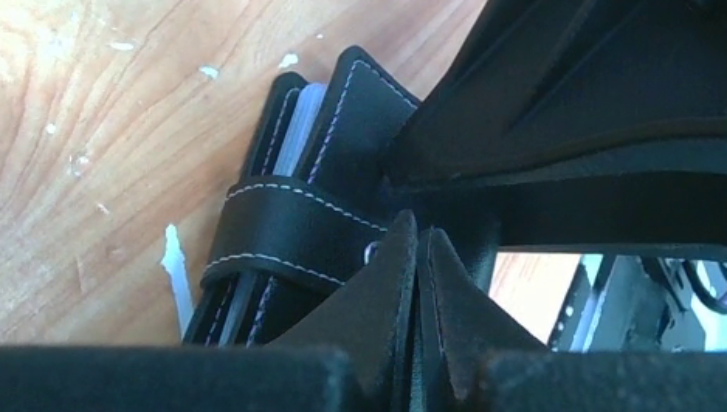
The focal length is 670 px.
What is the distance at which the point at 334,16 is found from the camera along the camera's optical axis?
19.5cm

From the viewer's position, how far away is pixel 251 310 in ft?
0.43

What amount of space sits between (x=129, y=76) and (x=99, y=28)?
0.01 m

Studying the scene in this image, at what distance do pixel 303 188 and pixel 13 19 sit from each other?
0.06 m

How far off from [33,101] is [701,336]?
1.139 ft

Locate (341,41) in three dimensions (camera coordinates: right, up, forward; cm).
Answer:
(-0.6, 4.9, 19.5)

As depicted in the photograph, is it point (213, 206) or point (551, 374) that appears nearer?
point (551, 374)

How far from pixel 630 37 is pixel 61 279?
117 mm

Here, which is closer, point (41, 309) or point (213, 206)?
point (41, 309)

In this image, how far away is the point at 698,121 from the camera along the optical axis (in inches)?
4.13

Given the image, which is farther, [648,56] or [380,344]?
[648,56]

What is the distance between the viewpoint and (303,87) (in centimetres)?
17.6

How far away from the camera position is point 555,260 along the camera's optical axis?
0.860 feet

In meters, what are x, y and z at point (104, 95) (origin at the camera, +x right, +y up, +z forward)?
(-0.053, 0.023, 0.141)

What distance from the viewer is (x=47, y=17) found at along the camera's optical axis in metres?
0.14

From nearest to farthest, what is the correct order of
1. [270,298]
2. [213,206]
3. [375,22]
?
[270,298], [213,206], [375,22]

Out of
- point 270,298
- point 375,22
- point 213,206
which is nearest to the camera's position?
point 270,298

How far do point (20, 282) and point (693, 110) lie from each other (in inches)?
4.83

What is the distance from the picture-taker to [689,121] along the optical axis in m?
0.11

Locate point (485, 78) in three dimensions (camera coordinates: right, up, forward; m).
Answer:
(0.028, 0.029, 0.148)

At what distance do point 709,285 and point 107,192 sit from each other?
12.64 inches

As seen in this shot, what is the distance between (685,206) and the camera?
6.31 inches

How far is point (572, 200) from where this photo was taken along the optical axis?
0.18 meters
